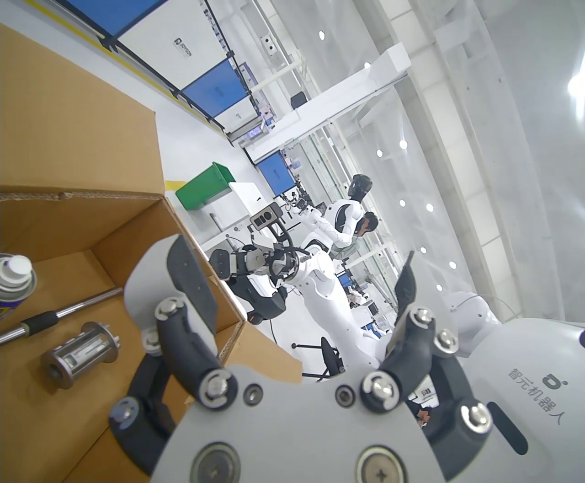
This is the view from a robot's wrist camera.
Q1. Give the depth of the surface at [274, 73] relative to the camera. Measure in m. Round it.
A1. 4.9

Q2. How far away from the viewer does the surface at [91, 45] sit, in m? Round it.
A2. 1.7

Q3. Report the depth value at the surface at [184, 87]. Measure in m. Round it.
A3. 2.9

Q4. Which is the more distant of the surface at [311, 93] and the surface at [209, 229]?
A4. surface at [311, 93]

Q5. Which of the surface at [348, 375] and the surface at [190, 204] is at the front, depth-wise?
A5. surface at [348, 375]

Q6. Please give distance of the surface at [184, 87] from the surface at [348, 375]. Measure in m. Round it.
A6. 4.0

